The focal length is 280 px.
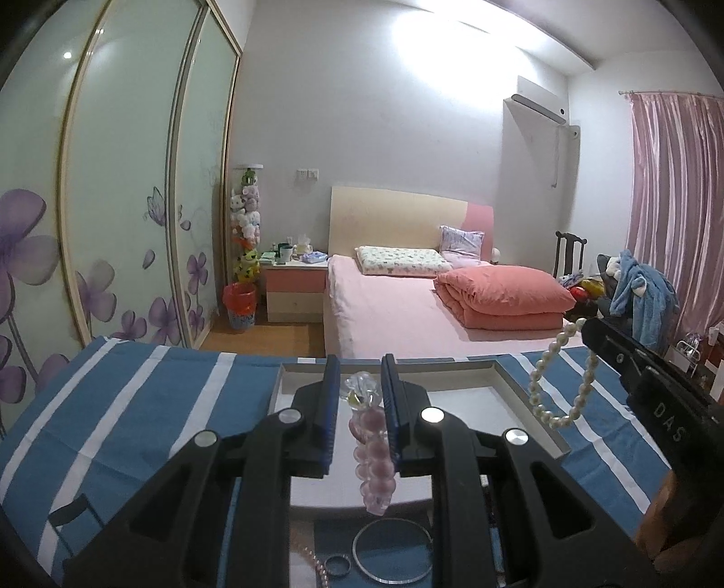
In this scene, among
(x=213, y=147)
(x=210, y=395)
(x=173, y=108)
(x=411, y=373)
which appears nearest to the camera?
(x=210, y=395)

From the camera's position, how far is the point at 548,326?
1.252m

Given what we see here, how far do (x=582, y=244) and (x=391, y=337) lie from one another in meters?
2.327

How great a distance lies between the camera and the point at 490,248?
7.567 feet

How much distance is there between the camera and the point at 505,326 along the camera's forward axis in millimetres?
1226

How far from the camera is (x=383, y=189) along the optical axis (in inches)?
82.60

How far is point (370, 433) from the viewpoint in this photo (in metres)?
0.110

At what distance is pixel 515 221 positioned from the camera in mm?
2388

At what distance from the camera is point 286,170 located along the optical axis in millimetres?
1974

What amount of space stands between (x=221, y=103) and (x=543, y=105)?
9.573 ft

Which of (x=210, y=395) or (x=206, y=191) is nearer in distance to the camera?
(x=210, y=395)

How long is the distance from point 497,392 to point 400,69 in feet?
8.165

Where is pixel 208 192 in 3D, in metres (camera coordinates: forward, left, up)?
(1.649, 1.071, 0.716)

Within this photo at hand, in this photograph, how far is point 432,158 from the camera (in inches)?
82.38

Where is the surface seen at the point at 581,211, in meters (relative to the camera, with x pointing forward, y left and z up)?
(2.193, -2.371, 0.903)

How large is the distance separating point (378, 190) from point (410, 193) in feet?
0.873

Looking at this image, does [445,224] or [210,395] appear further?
[445,224]
